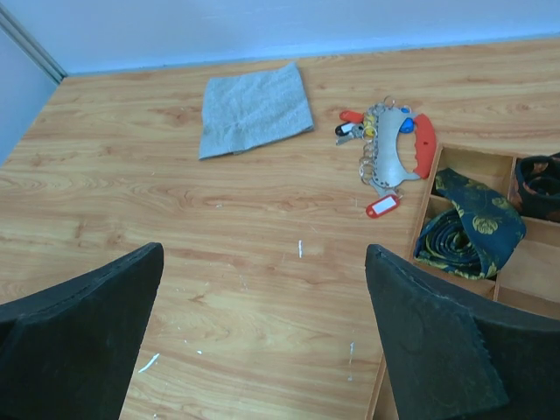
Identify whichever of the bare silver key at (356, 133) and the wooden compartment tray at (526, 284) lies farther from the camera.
bare silver key
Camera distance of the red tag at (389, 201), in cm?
46.8
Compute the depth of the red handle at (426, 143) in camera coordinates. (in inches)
19.6
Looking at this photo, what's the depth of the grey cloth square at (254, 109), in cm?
60.7
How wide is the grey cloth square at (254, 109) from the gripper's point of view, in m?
0.189
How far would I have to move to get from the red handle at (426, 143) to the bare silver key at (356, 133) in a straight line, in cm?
10.6
